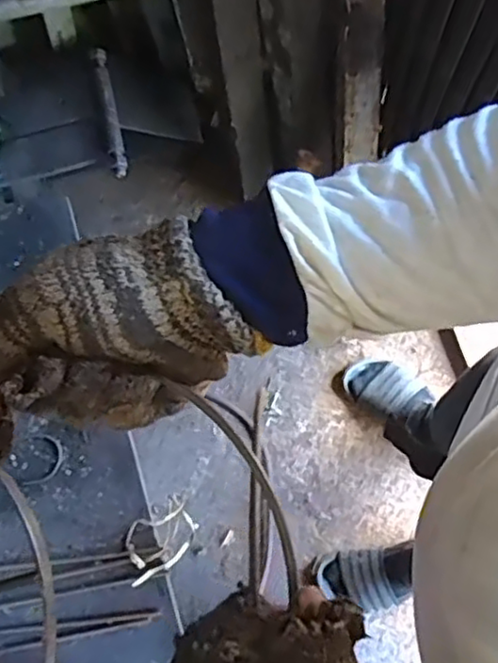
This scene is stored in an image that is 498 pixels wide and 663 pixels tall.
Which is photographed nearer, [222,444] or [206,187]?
[222,444]

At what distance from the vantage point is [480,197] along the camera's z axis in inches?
11.34

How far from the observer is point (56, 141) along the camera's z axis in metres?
0.982

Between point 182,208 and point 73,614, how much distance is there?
0.822 m

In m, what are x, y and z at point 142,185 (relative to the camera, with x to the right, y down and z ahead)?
(-0.219, -0.301, 1.357)

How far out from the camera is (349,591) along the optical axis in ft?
4.042

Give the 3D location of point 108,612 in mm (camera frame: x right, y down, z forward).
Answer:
(-177, 354, 871)

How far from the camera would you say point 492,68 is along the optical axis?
2.374ft

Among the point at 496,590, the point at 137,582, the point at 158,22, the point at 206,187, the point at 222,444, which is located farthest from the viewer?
the point at 206,187

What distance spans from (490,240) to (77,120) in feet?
2.672

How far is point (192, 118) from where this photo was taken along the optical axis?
1.398m

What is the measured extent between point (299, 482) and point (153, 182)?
66.7 centimetres

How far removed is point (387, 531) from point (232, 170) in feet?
2.683

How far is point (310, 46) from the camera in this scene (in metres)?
0.981

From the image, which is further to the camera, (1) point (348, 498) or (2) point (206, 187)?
(2) point (206, 187)

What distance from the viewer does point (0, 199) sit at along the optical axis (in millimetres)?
977

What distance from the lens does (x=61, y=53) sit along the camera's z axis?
47.10 inches

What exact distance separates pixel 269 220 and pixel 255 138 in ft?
2.935

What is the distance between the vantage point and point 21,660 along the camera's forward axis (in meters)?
0.850

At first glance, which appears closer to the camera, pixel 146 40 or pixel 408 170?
pixel 408 170

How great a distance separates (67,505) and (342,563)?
22.80 inches

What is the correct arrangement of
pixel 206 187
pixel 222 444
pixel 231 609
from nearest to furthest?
1. pixel 231 609
2. pixel 222 444
3. pixel 206 187

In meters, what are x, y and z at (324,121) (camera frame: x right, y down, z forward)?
(0.129, -0.359, 1.111)
